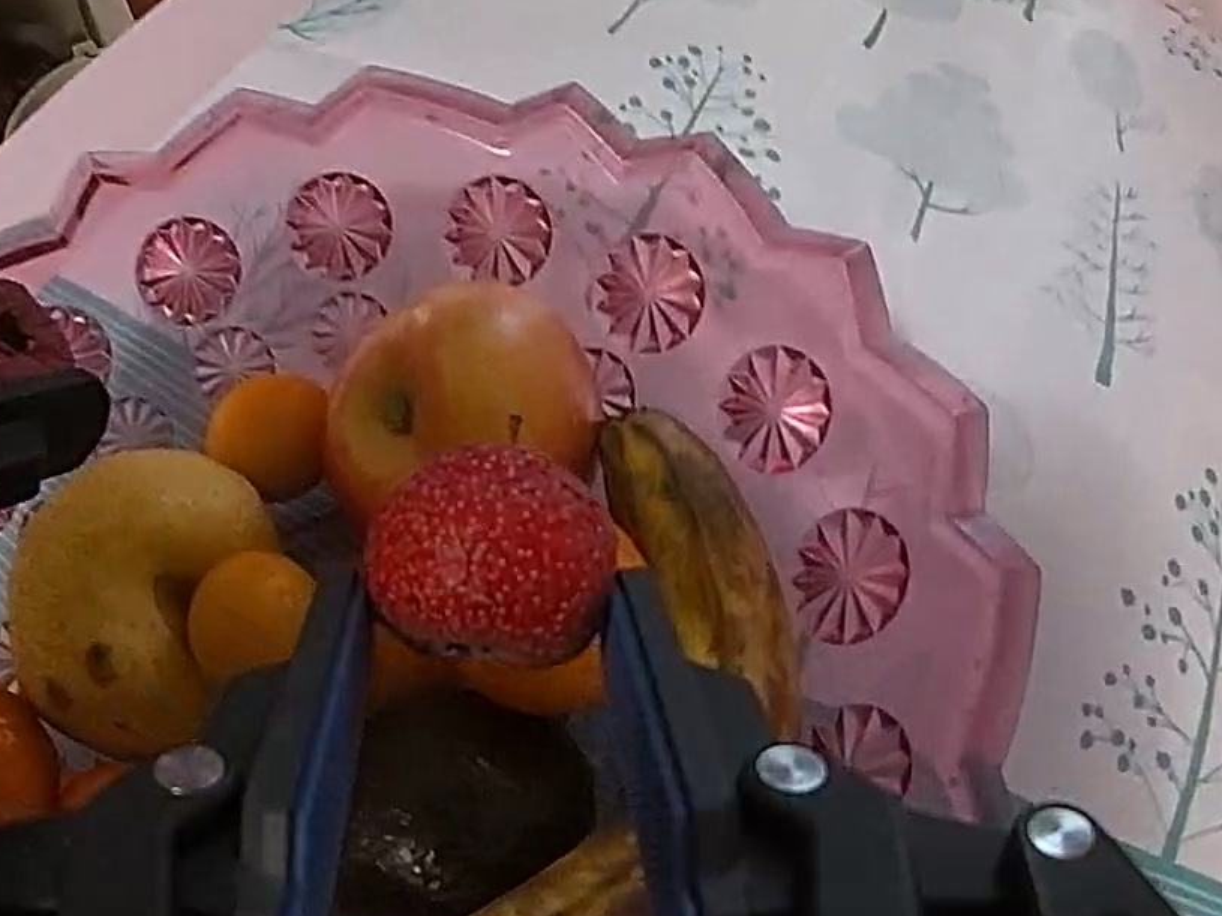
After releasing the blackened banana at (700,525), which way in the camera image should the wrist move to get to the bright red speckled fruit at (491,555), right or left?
left
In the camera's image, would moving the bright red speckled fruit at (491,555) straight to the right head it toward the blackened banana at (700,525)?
yes
